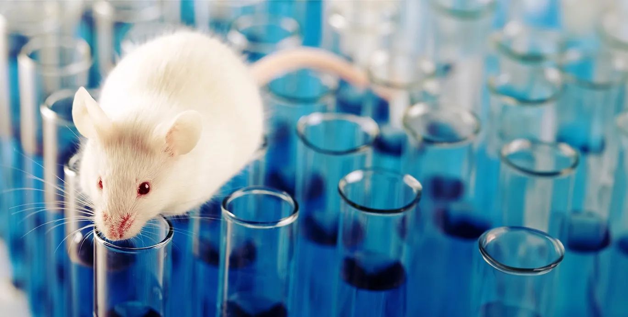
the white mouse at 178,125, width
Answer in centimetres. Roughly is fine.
about 4 centimetres

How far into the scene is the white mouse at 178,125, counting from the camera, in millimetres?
about 246 millimetres

